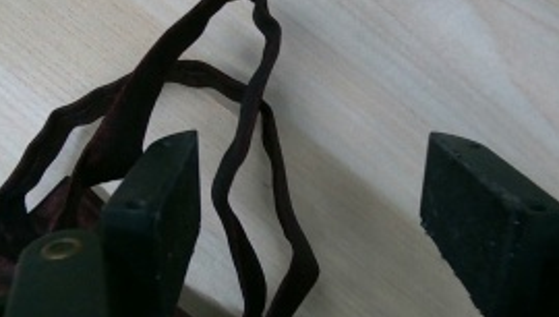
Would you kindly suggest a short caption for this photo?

Dark straps on pale wood grain

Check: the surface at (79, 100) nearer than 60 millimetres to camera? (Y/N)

N.

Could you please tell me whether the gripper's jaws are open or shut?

The jaws are open, with a wide gap between them.

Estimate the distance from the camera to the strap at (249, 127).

The camera depth at the strap at (249, 127) is 146 millimetres.

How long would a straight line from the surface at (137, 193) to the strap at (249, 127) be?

Measured point to point, the surface at (137, 193) and the strap at (249, 127) are 77 millimetres apart.

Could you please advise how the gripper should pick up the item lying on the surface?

Close the jaws gently around one of the dark strands and lift slowly so the loops don't snag.

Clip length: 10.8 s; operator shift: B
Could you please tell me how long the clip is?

The clip is 10.8 s long.

